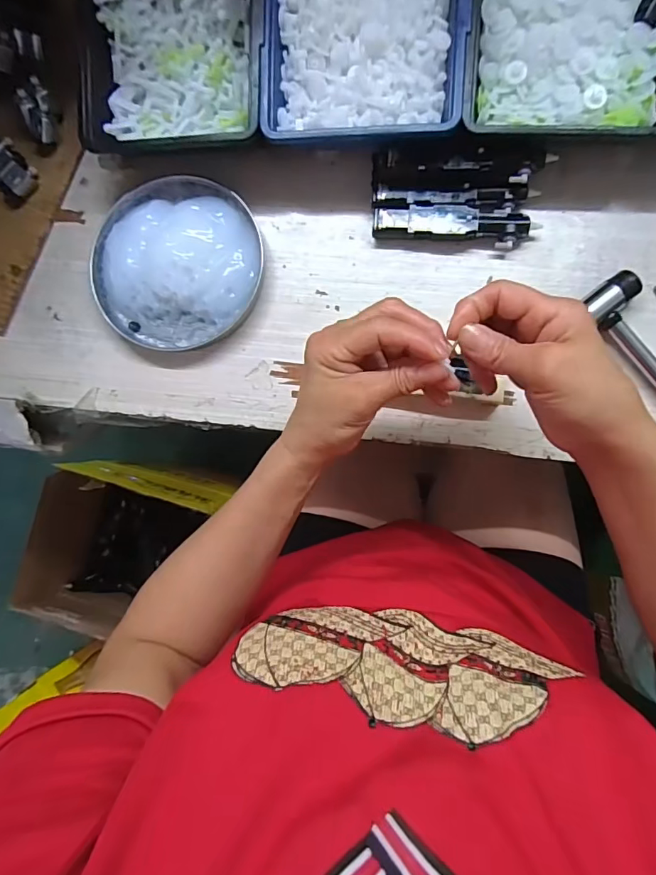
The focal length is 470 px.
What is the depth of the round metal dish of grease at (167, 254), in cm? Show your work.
Edge pixels: (177, 175), (177, 353)
Physical size ≈ 14.7 cm
Apparent size = 353 − 175 = 178 px
Depth = focal length × physical size / apparent size = 470 × 14.7 / 178 = 38.8 cm
